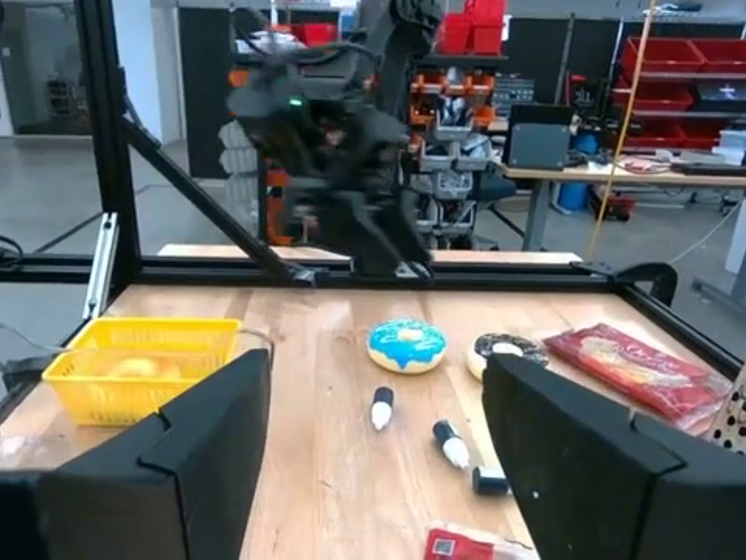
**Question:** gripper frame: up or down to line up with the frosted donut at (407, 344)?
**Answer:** down

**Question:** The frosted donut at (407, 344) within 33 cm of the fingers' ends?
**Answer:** no

